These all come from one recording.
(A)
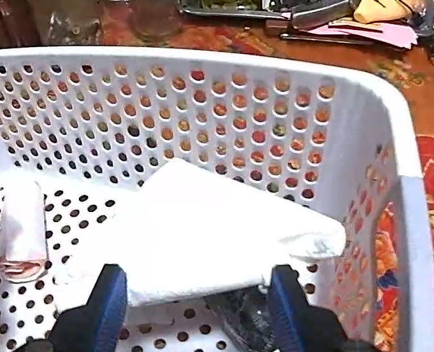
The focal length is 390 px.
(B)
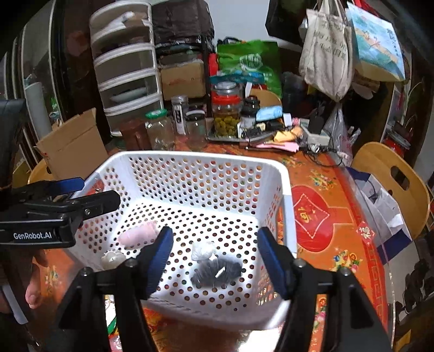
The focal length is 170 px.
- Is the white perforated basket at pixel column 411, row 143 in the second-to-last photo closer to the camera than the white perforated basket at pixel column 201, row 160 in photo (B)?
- yes
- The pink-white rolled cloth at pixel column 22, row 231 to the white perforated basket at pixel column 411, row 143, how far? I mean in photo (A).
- 24.4 cm
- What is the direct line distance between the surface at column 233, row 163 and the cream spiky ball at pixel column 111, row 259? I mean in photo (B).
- 23.5 cm
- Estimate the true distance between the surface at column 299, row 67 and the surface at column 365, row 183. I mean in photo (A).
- 6.5 cm
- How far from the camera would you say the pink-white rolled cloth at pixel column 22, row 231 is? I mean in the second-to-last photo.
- 24.8 cm
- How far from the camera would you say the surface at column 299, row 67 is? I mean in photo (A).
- 18.7 cm
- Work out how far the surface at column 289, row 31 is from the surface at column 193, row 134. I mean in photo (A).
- 26.0 cm
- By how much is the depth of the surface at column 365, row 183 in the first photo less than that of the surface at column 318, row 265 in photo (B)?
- 3.1 cm
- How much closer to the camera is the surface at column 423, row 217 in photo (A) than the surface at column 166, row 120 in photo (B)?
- 29.5 cm
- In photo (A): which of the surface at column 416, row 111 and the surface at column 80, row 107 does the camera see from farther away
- the surface at column 416, row 111
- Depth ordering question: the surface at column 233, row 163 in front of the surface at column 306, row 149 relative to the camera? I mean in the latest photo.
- yes
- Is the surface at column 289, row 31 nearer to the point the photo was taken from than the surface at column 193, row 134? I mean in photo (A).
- no
